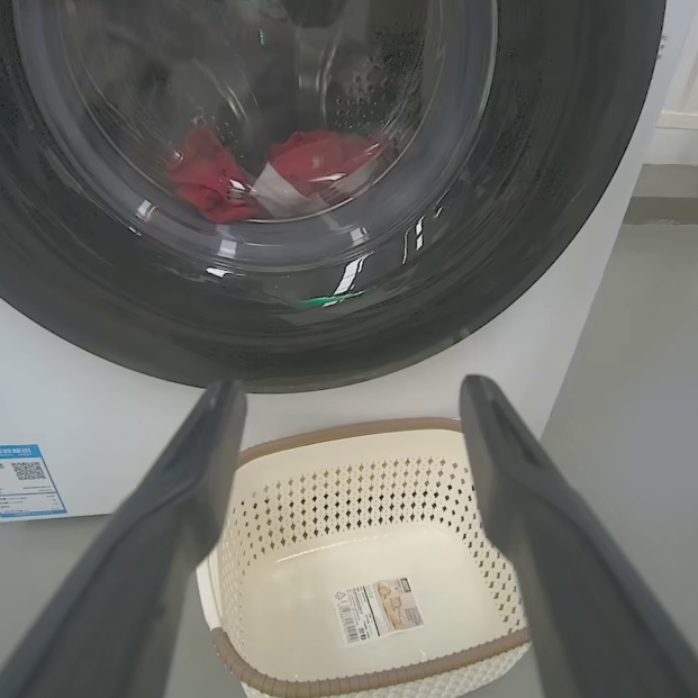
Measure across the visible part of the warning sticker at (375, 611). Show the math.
Real span ≈ 7.5 cm
Edge pixels: (340, 620), (416, 601)
Apparent span = √((416 − 340)² + (620 − 601)²) = 78 px
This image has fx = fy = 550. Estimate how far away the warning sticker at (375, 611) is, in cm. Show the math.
Distance from the camera = focal length × real span / apparent span = 550 × 7.5 / 78 = 52.9 cm
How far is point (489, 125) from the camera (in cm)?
36.9
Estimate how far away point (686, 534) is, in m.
0.593
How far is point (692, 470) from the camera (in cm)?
66.5
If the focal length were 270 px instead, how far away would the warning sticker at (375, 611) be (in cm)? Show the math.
Distance from the camera = focal length × real span / apparent span = 270 × 7.5 / 78 = 26.0 cm
